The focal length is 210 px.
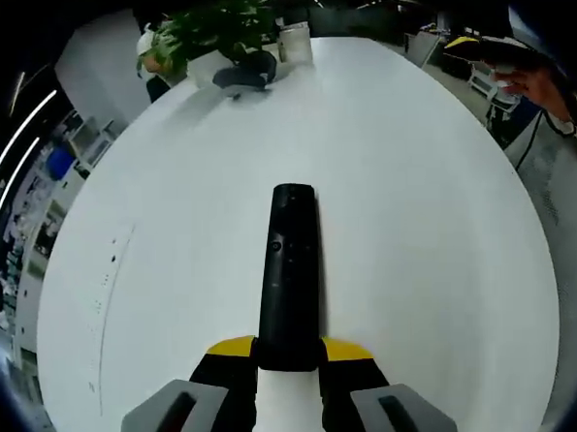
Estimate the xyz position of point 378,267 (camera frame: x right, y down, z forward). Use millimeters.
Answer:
(70, 39, 145)

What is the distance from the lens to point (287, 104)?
323 mm

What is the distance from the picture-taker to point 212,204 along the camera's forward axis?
21.6cm

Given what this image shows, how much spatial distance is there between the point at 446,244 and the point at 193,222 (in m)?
0.25

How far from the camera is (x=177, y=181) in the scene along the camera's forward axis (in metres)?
0.26

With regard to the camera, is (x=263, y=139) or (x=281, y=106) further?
(x=281, y=106)

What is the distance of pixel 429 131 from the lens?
0.748 feet

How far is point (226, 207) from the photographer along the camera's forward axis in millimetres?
210

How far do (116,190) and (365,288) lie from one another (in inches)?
18.30

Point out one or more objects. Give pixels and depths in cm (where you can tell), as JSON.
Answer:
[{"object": "slim black remote control", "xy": [288, 277], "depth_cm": 12.5}, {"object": "leafy green potted plant", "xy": [223, 30]}]

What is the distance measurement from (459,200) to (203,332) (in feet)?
0.91

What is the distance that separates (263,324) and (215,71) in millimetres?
549

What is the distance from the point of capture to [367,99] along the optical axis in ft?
0.97

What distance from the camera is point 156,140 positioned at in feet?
1.26

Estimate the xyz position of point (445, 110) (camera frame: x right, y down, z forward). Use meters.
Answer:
(0.287, -0.205, 0.259)

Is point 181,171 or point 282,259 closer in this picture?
point 282,259

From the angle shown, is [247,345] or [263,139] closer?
[247,345]

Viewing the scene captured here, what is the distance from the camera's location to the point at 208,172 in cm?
25.2
